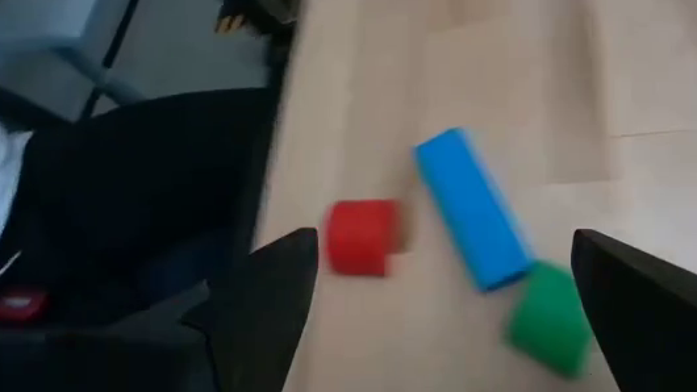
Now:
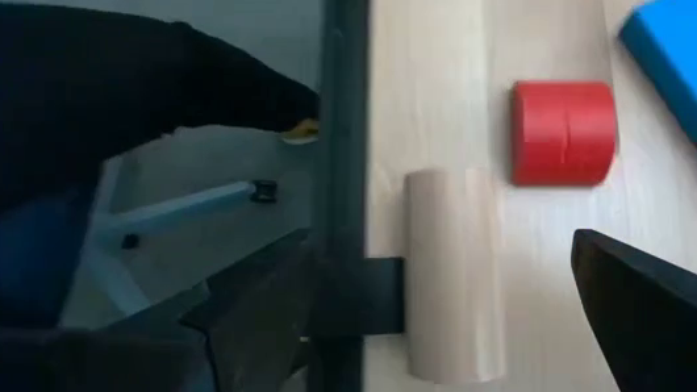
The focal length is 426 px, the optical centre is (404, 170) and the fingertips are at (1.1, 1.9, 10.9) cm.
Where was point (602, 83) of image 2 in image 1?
[393, 201]
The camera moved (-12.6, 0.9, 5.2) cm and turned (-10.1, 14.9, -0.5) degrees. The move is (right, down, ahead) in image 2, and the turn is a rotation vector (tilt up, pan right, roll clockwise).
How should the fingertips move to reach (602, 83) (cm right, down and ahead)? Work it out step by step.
Same point in image 1: (393, 201)
Lens distortion: small
With the camera's turn undone = (393, 201) rotated by (10.1, -14.9, 0.5) degrees = (278, 124)
Disparity in x = 278 - 602 = -324 px
Pixels from centre = 278 - 404 = -126 px
Depth = (focal length · move right - pixels from centre · move ahead) / disparity = (426 · (-12.6) - (-126) · 5.2) / (-324) = (-5367.6 - (-655.2)) / (-324) = -4712.4 / (-324) = 14.5 cm
Right of the camera = (x - centre x) · depth / focal length = (602 - 404) · 14.5 / 426 = 6.7 cm
Down from the camera = (y - centre y) · depth / focal length = (83 - 170) · 14.5 / 426 = -3.0 cm
Offset = (right, down, depth) - fingertips = (6.7, -3.0, 14.5) - (1.1, 1.9, 10.9) = (5.6, -4.9, 3.6) cm
If I closed now, would that point be between the fingertips? no
